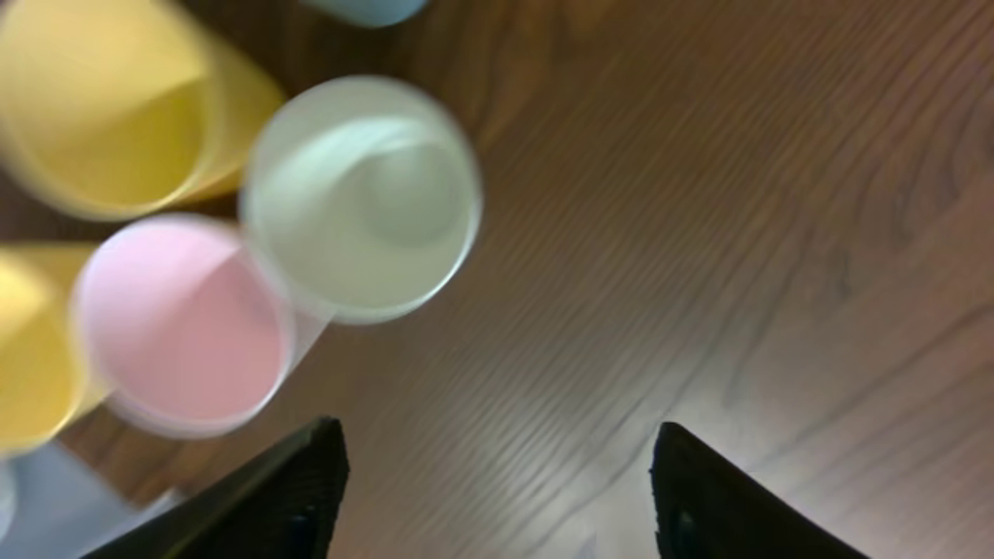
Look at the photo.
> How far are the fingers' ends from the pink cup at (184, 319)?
5.9 in
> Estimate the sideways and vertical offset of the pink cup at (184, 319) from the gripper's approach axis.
left by 4.6 in, down by 0.8 in
